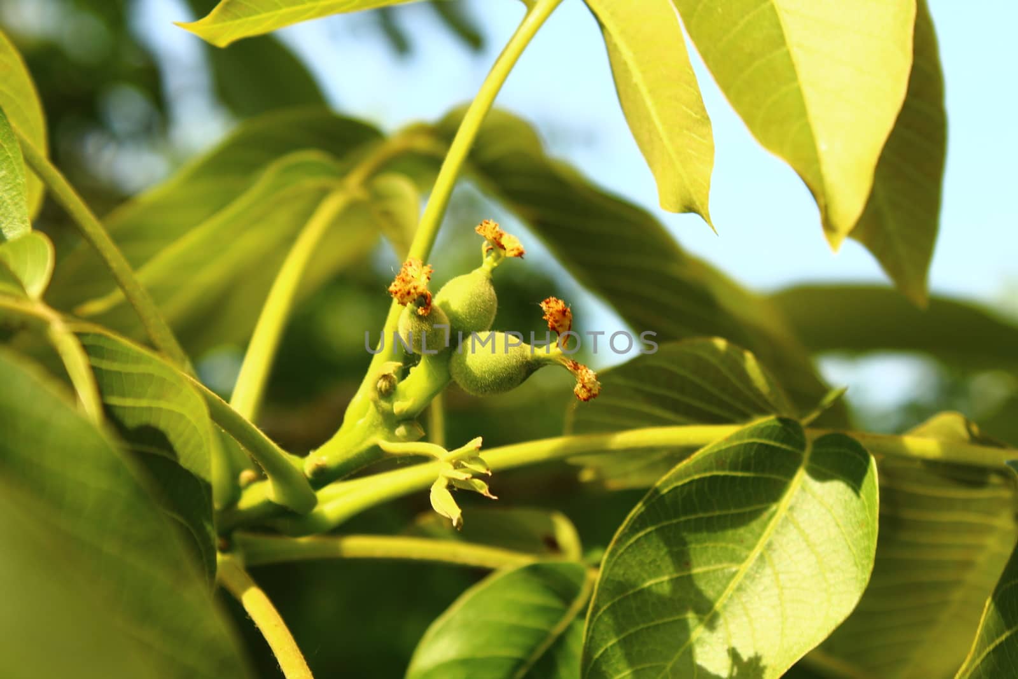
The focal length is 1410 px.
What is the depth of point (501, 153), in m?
0.293
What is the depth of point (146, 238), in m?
0.292
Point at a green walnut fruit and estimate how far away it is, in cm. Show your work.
Location: (493, 363)
Edges: (449, 368), (546, 357)
Apparent size = sqrt((546 - 449)**2 + (368 - 357)**2) = 98 px
Real size ~ 1.3 cm
Depth = focal length * real size / apparent size = 1410 * 1.3 / 98 = 18.7 cm
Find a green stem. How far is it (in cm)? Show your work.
Location: (374, 551)
Edges: (233, 543), (537, 557)
Apparent size = sqrt((537 - 233)**2 + (557 - 543)**2) = 304 px
Real size ~ 4.6 cm
Depth = focal length * real size / apparent size = 1410 * 4.6 / 304 = 21.3 cm
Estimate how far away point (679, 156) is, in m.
0.187
